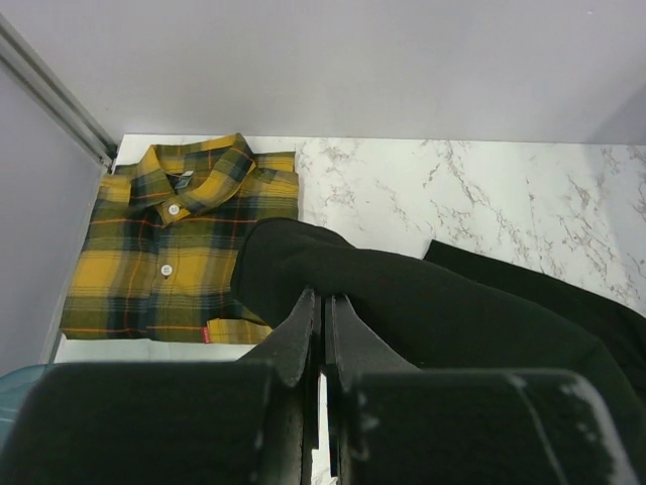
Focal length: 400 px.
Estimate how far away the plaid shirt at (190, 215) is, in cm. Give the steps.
Actual size ≈ 26.2 cm
Endpoints: (162, 339), (207, 142)
Apparent size = sqrt((207 - 162)^2 + (339 - 142)^2) = 202 px
Distance = focal length * actual size / apparent size = 400 * 26.2 / 202 = 51.9 cm
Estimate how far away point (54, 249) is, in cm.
51.9
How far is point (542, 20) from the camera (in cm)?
38.3
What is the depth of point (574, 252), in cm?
49.0
